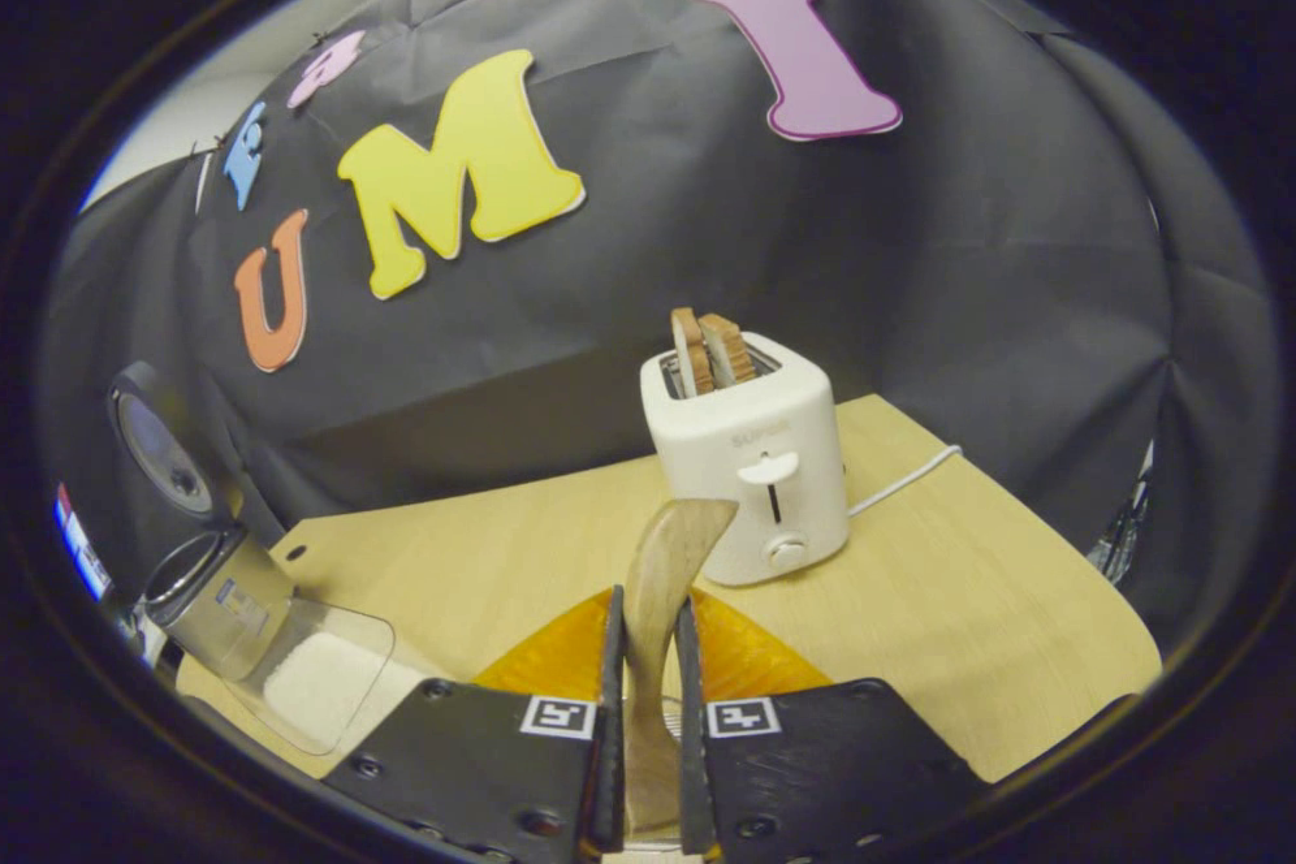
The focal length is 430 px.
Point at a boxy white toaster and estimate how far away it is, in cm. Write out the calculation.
Position in the image: (742, 436)
Edges: (666, 478), (836, 436)
Span in the image = √((836 - 666)² + (478 - 436)²) = 175 px
True span ≈ 11.2 cm
Distance = focal length · true span / span in the image = 430 · 11.2 / 175 = 27.5 cm
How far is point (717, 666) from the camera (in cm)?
9.0
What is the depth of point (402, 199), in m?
0.429
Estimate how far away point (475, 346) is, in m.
0.509
